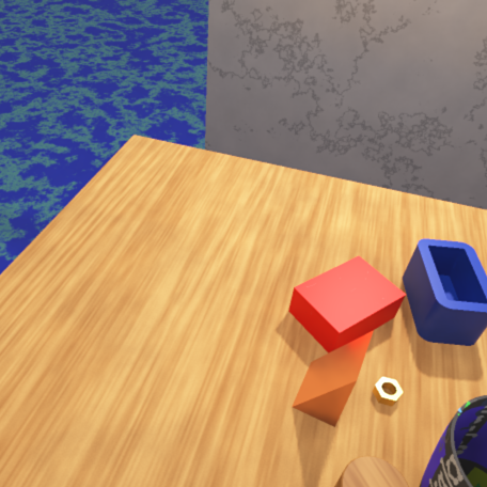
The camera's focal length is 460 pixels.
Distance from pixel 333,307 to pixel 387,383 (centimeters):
6.4
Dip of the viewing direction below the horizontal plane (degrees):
42
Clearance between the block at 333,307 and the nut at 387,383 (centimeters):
3.5
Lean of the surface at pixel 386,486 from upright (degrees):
90
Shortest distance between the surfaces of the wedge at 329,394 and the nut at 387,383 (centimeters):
1.6
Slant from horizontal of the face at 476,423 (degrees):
84
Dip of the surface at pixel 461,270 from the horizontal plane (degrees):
90
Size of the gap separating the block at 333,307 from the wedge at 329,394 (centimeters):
1.2
